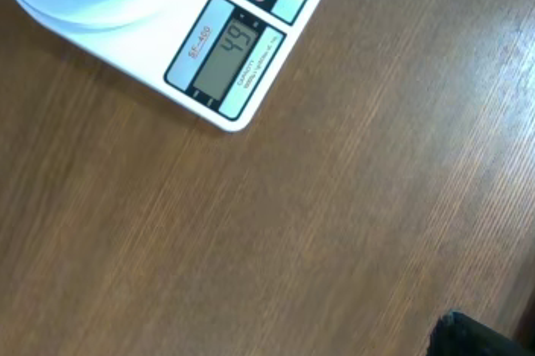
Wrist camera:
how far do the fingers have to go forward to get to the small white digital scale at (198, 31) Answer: Roughly 0.254m.
